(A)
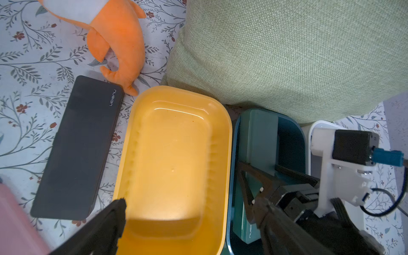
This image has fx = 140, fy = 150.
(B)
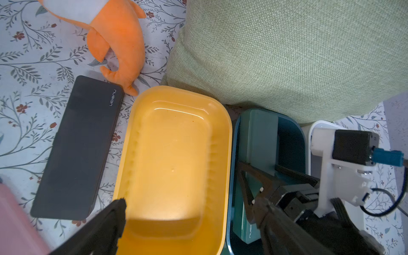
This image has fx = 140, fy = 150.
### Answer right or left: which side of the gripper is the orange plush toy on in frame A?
left

